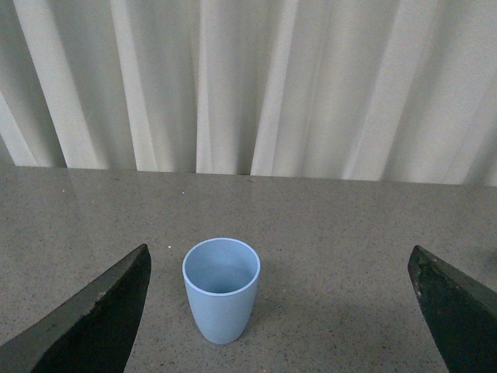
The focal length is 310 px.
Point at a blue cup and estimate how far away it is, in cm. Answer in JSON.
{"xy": [221, 267], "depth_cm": 36.8}
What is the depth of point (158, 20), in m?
0.520
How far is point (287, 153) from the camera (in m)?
0.652
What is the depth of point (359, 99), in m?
0.587
